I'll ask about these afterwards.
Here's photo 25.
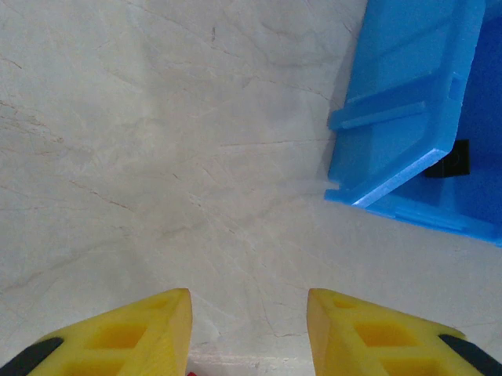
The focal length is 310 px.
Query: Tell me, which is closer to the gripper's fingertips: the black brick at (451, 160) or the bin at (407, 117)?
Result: The bin.
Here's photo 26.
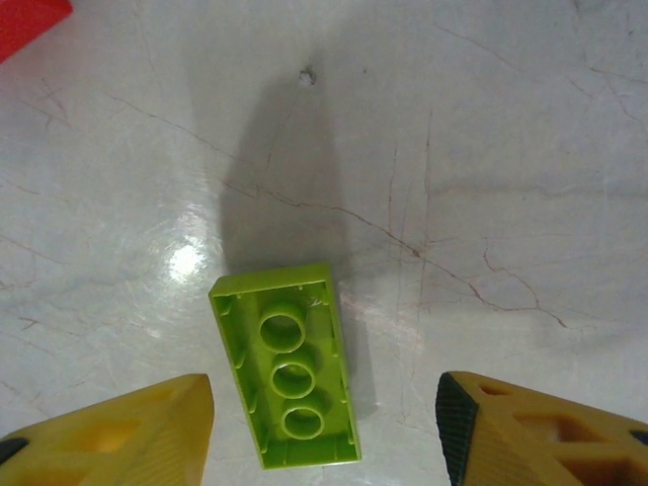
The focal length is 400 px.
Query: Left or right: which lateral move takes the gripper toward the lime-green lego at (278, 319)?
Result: Left.
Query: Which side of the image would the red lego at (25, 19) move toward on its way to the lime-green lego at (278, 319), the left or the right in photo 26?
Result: Right.
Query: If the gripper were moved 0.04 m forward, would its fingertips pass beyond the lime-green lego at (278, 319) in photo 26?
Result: Yep.
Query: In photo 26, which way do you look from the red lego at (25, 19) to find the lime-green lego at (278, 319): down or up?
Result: Down.
